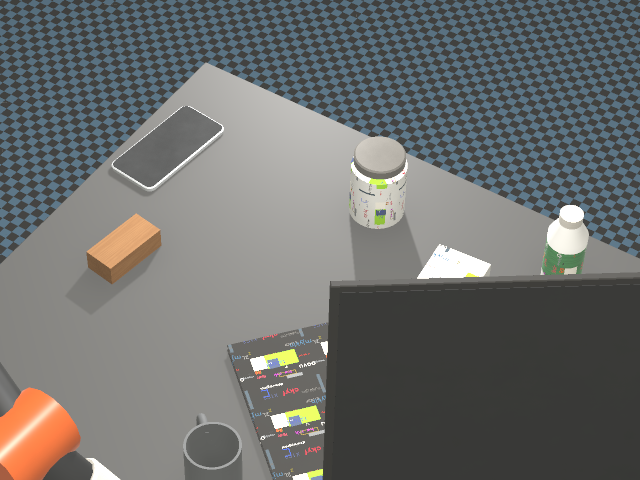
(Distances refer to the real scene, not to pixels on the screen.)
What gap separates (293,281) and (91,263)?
260 mm

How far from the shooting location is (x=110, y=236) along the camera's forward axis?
91.66 inches

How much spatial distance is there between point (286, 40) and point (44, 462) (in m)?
2.097

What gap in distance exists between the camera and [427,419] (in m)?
1.859

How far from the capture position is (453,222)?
239.9 cm

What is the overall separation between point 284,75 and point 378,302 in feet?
6.576

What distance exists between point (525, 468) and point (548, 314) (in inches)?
10.09

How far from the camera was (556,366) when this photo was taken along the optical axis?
71.08 inches

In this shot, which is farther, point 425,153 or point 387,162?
point 425,153

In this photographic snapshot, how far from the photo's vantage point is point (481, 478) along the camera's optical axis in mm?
1943

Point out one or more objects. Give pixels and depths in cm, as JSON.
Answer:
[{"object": "bottle", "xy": [566, 243], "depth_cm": 225.9}, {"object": "mug", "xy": [212, 451], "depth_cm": 208.9}]

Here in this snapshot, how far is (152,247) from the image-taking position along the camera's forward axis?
7.693 ft

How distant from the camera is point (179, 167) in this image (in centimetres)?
244.9

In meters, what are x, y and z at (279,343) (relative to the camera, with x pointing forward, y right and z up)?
(2.242, -0.050, -0.128)

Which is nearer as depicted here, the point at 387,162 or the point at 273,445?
the point at 273,445

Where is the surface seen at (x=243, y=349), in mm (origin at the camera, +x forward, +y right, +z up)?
(2234, -95, -135)

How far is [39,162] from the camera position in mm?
3496

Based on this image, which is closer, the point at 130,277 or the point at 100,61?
the point at 130,277
